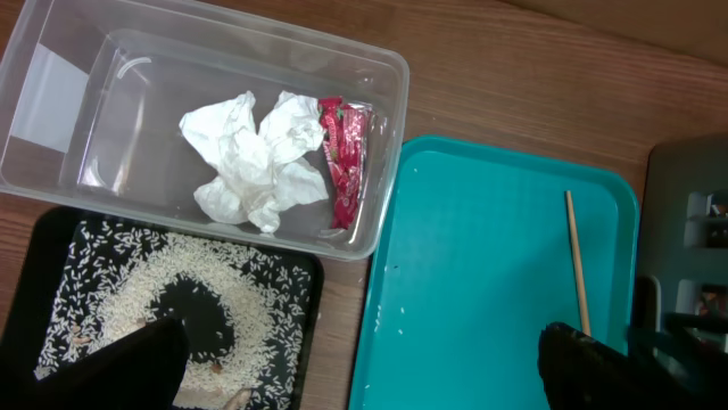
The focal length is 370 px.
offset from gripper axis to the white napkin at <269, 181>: 9.4 cm to the left, 6.6 cm down
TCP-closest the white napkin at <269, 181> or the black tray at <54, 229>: the white napkin
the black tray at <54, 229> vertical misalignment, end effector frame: 10.9 cm down
